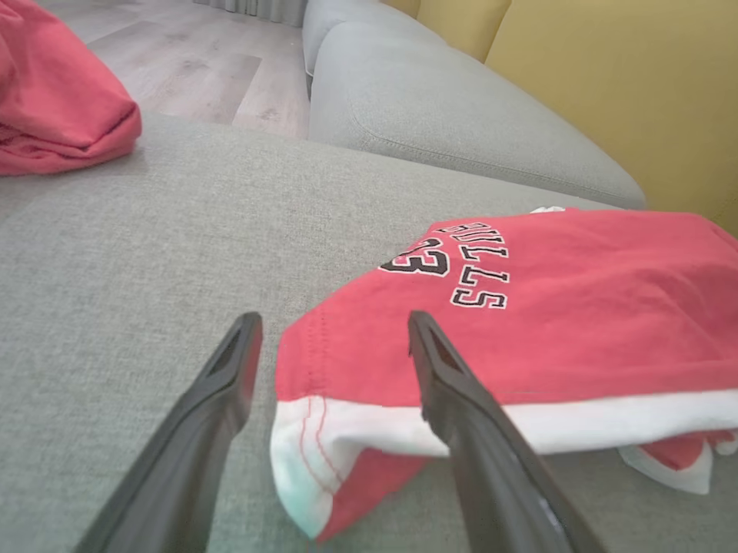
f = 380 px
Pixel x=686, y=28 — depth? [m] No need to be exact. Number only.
0.74
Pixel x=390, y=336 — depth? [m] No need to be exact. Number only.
0.15
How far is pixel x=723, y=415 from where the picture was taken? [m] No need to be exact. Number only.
0.13
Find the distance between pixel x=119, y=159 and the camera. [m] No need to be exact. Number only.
0.23
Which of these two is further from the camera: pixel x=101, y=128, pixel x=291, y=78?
pixel x=291, y=78
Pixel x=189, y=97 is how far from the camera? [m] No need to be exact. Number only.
1.34
